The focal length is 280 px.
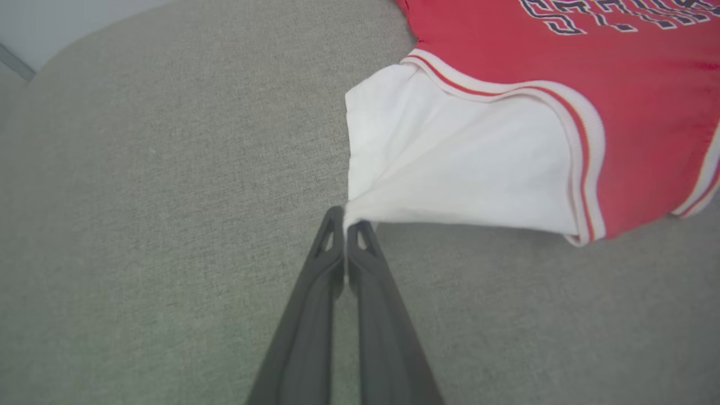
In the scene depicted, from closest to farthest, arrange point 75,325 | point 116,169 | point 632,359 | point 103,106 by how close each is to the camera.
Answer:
point 632,359 < point 75,325 < point 116,169 < point 103,106

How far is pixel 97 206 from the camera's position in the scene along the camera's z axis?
175 millimetres

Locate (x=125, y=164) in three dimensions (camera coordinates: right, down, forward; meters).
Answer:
(-0.164, -0.020, 0.188)

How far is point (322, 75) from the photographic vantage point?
20.4 cm

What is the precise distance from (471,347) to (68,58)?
45.7 cm

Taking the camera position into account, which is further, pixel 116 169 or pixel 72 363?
pixel 116 169

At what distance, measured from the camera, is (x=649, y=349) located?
0.405 feet

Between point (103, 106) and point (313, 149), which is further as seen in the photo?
point (103, 106)

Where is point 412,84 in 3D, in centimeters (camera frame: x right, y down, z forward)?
(3.4, -7.1, 17.8)

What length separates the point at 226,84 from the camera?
21.2 centimetres

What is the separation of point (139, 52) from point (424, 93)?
0.278m

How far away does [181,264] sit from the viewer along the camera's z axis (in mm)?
152

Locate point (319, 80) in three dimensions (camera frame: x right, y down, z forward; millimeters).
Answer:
(-29, -83, 201)

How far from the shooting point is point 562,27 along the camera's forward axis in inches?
7.51

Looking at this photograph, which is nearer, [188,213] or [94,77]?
[188,213]

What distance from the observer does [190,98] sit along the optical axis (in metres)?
0.210

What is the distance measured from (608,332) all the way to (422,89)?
16.3 cm

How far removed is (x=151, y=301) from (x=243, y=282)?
0.052 meters

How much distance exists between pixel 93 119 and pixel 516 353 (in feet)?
1.101

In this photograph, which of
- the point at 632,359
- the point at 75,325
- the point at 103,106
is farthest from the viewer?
the point at 103,106

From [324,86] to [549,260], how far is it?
0.576 ft

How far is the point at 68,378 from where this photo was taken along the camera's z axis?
13.4cm

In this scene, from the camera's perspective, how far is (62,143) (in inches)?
8.30
